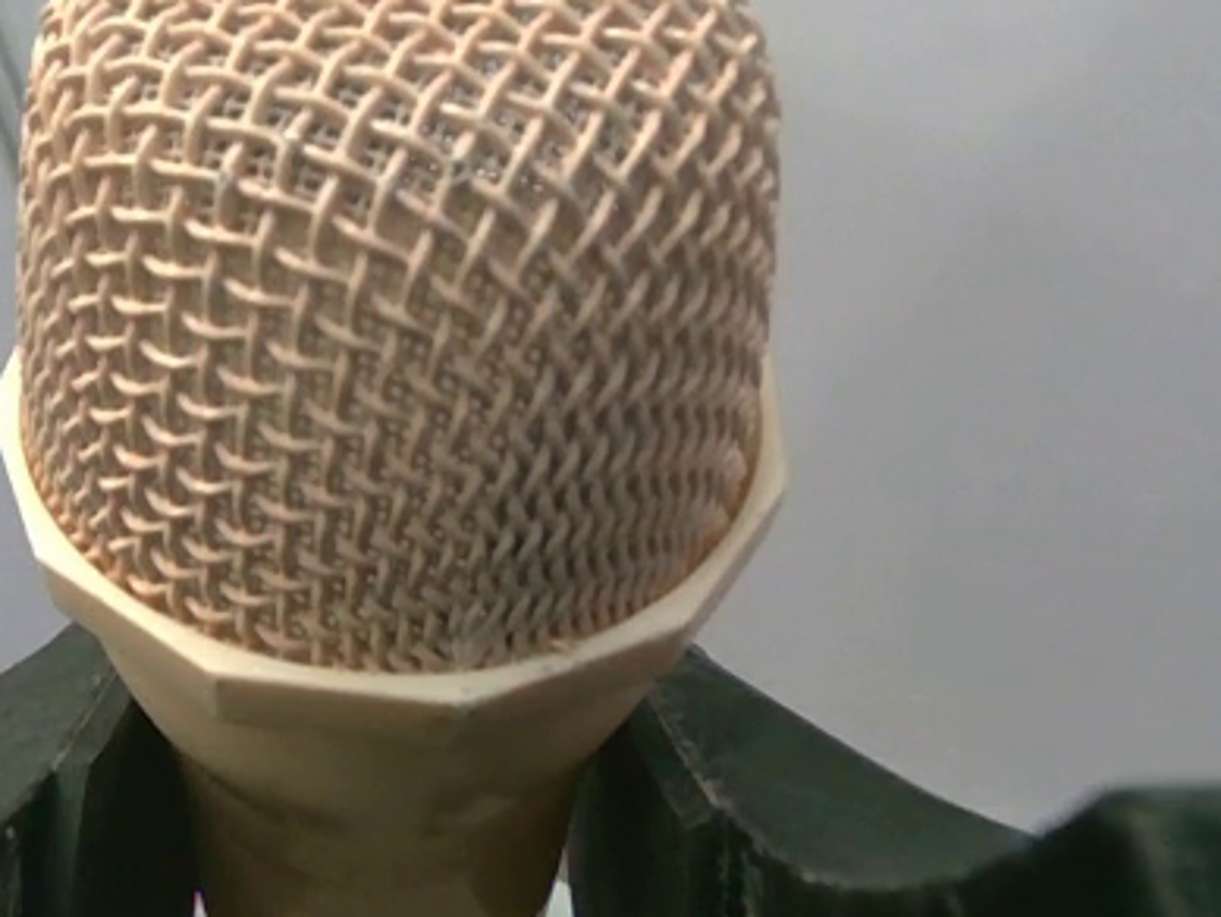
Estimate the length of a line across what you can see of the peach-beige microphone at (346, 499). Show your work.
Physical size ≈ 4.6 cm
Edges: (17, 499), (776, 499)
Size in the image = 776 - 17 = 759 px
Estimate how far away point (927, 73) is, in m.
0.62
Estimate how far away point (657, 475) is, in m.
0.07
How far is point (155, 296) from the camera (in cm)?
7.0
